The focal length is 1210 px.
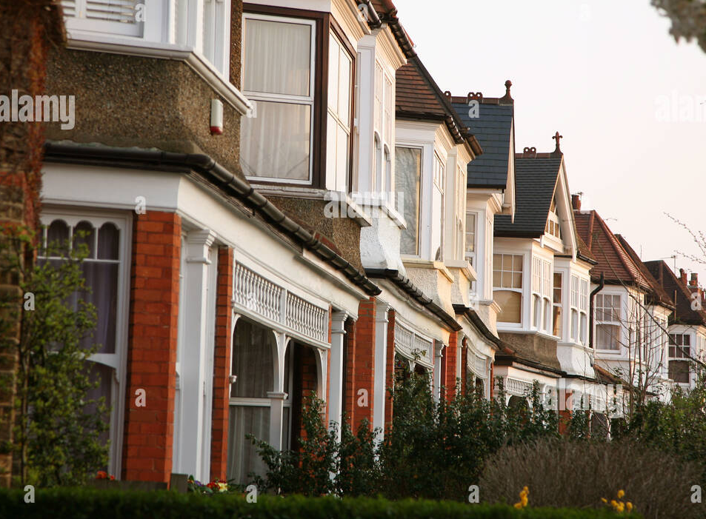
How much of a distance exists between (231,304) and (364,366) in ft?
20.1

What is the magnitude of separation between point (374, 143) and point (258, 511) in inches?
394

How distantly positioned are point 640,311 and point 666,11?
38.5 meters

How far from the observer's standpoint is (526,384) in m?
32.6

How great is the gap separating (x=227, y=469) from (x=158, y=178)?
14.1ft

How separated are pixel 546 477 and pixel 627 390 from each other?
50.5ft

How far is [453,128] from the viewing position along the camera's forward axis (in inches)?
882

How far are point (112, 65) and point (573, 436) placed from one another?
9.25 metres

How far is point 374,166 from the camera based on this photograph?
686 inches

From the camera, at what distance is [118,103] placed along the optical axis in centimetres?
984

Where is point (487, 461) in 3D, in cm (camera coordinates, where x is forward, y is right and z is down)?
(1406, 155, 234)

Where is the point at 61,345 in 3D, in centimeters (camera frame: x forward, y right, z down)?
(892, -213, 63)

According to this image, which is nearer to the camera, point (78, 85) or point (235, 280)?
point (78, 85)

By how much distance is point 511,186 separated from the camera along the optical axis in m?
30.4

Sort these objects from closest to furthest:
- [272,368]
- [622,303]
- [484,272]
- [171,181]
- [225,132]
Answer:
[171,181], [225,132], [272,368], [484,272], [622,303]

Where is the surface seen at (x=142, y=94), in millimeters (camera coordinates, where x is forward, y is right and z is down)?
(9933, -1724, -1354)

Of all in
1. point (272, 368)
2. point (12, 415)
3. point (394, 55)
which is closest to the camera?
point (12, 415)

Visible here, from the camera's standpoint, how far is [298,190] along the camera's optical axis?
1435cm

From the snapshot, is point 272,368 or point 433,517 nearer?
point 433,517

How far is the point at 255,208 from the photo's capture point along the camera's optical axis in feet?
38.5

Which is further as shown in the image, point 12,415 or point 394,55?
point 394,55

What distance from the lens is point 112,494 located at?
7.67 metres

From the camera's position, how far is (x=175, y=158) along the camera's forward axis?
31.4 ft
